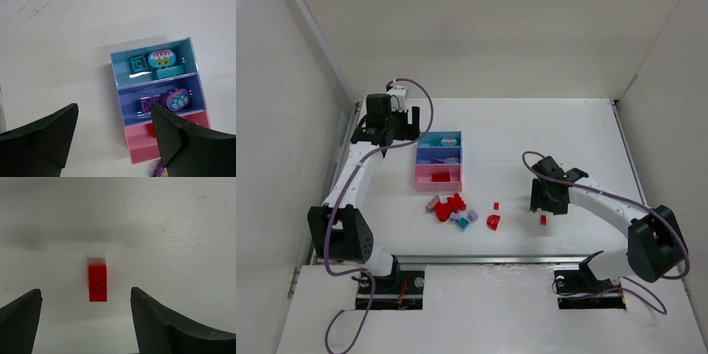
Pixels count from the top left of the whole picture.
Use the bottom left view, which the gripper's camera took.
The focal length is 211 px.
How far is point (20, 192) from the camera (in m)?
0.155
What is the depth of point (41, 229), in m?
0.170
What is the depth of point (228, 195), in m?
0.156
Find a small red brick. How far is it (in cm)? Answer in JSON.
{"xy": [97, 282], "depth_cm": 18.3}
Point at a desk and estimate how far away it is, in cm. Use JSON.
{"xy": [177, 215], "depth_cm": 16.5}
